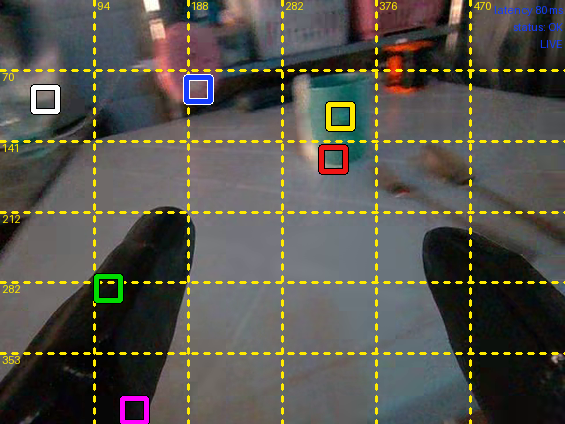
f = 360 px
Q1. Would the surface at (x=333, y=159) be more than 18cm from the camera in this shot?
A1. Yes.

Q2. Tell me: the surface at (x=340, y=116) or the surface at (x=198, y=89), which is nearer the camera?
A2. The surface at (x=340, y=116).

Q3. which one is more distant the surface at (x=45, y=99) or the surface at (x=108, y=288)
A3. The surface at (x=45, y=99).

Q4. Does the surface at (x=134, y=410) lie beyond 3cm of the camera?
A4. Yes.

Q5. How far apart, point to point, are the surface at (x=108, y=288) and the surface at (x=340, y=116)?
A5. 33.2cm.

